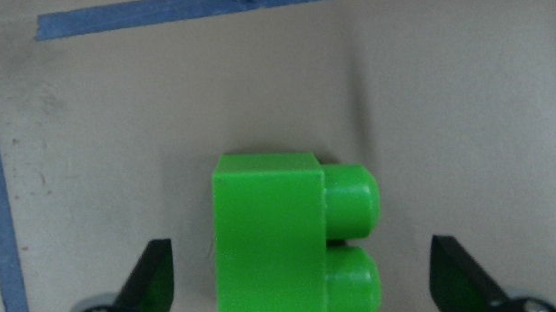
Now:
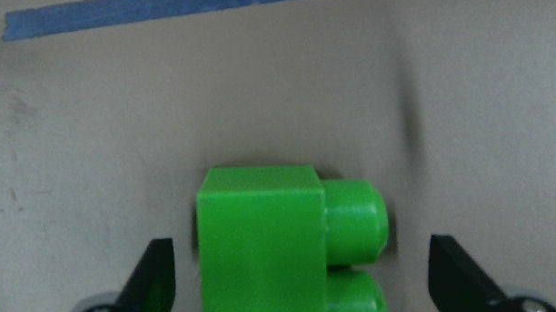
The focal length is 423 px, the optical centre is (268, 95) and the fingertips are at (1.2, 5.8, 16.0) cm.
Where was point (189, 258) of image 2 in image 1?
[203, 236]
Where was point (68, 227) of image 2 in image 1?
[92, 208]
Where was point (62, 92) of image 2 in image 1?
[88, 87]
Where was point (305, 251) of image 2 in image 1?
[306, 226]
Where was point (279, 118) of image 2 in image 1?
[282, 110]
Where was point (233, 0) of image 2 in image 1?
[242, 4]
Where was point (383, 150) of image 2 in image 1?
[376, 138]
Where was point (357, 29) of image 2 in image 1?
[352, 30]
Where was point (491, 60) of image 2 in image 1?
[473, 59]
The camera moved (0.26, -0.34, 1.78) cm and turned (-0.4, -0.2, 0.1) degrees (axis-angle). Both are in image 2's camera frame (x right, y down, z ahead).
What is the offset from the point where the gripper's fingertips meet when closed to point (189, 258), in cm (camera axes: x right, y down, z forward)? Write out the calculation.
Same point in image 1: (203, 236)
Lens distortion: small
Corrected for the turn = (203, 236) rotated by (0.4, 0.2, -0.1) degrees = (205, 233)
Shift in y = 233 - 258 = -25 px
Pixels from centre = 233 - 95 = 138 px
Depth = (focal length × move down - pixels from centre × move ahead) / shift = (423 × (-0.34) - 138 × 1.78) / (-25) = (-143.82 - 245.64) / (-25) = -389.46 / (-25) = 15.6 cm
Right of the camera = (x - centre x) × depth / focal length = (189 - 268) × 15.6 / 423 = -2.9 cm
Down from the camera = (y - centre y) × depth / focal length = (258 - 95) × 15.6 / 423 = 6.0 cm
Offset = (right, down, depth) - fingertips = (-2.9, 6.0, 15.6) - (1.2, 5.8, 16.0) = (-4.1, 0.2, -0.4) cm
Would the fingertips close on that exact spot? maybe
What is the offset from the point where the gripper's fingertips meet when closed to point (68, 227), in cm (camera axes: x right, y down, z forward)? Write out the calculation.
Same point in image 1: (92, 208)
Lens distortion: small
Corrected for the turn = (92, 208) rotated by (0.4, 0.2, -0.1) degrees = (94, 205)
Shift in x = 94 - 68 = 26 px
Pixels from centre = 94 - 268 = -174 px
Depth = (focal length × move right - pixels from centre × move ahead) / shift = (423 × 0.26 - (-174) × 1.78) / 26 = (109.98 - (-309.72)) / 26 = 419.7 / 26 = 16.1 cm
Right of the camera = (x - centre x) × depth / focal length = (68 - 268) × 16.1 / 423 = -7.6 cm
Down from the camera = (y - centre y) × depth / focal length = (227 - 95) × 16.1 / 423 = 5.0 cm
Offset = (right, down, depth) - fingertips = (-7.6, 5.0, 16.1) - (1.2, 5.8, 16.0) = (-8.8, -0.8, 0.1) cm
Would the fingertips close on that exact spot? no
